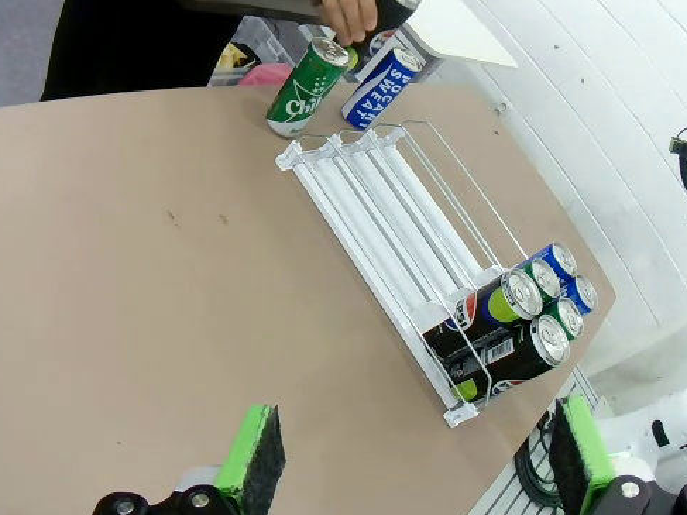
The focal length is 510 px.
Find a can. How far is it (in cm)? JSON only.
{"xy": [320, 68], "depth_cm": 54.9}
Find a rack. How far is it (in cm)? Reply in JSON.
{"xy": [377, 185], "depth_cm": 68.0}
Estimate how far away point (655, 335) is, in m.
1.81
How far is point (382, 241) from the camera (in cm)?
62.8
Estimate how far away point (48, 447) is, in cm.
31.1
